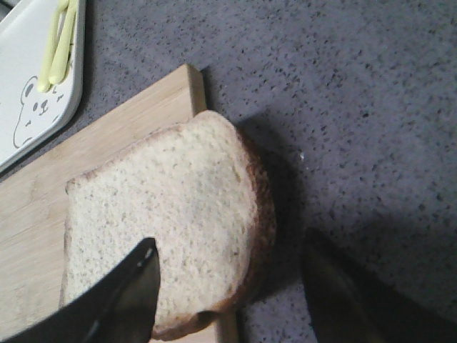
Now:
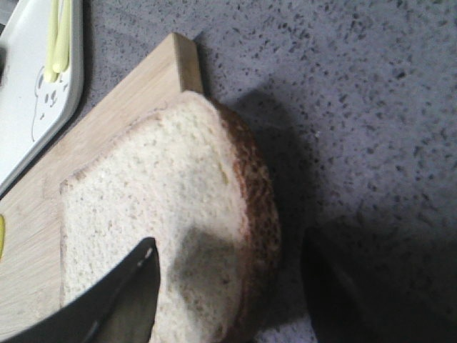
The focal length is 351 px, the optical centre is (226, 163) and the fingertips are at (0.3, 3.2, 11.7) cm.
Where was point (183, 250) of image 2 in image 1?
[198, 232]
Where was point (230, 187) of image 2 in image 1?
[242, 183]
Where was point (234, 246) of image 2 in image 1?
[245, 226]
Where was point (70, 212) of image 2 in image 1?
[77, 207]
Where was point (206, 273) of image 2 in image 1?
[219, 248]
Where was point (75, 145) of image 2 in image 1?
[74, 151]
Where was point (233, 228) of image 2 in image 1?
[244, 213]
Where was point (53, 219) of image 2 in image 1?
[43, 218]
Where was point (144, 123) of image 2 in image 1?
[165, 133]
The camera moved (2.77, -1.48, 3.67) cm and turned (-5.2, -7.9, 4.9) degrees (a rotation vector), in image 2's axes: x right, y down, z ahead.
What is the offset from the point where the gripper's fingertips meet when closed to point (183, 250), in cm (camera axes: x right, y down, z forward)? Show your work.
Match in image 1: (198, 232)
Lens distortion: small
Without the rotation = (198, 232) rotated by (5.2, 7.9, -4.9) degrees = (251, 199)
Shift in x = 251 − 183 = 68 px
Pixels from centre = 251 − 226 = 25 px
Depth = (focal length × move right − pixels from centre × move ahead) ÷ shift = (351 × 2.77 − 25 × 3.67) ÷ 68 = (972.27 − 91.75) ÷ 68 = 880.52 ÷ 68 = 12.9 cm
Right of the camera = (x − centre x) × depth ÷ focal length = (183 − 226) × 12.9 ÷ 351 = -1.6 cm
Down from the camera = (y − centre y) × depth ÷ focal length = (250 − 163) × 12.9 ÷ 351 = 3.2 cm
From the fingertips = (right, down, depth) − fingertips = (-1.6, 3.2, 12.9) − (0.3, 3.2, 11.7) = (-1.9, 0.0, 1.2) cm
Is that point where the fingertips would close? maybe
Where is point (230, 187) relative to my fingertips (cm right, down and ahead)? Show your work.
Match in image 1: (242, 183)
Lens distortion: small
Without the rotation = (242, 183) rotated by (5.2, 7.9, -4.9) degrees = (291, 148)
Shift in x = 291 − 230 = 61 px
Pixels from centre = 291 − 226 = 65 px
Depth = (focal length × move right − pixels from centre × move ahead) ÷ shift = (351 × 2.77 − 65 × 3.67) ÷ 61 = (972.27 − 238.55) ÷ 61 = 733.72 ÷ 61 = 12.0 cm
Right of the camera = (x − centre x) × depth ÷ focal length = (230 − 226) × 12.0 ÷ 351 = 0.1 cm
Down from the camera = (y − centre y) × depth ÷ focal length = (187 − 163) × 12.0 ÷ 351 = 0.8 cm
From the fingertips = (right, down, depth) − fingertips = (0.1, 0.8, 12.0) − (0.3, 3.2, 11.7) = (-0.2, -2.4, 0.3) cm
Is that point where the fingertips would close? no
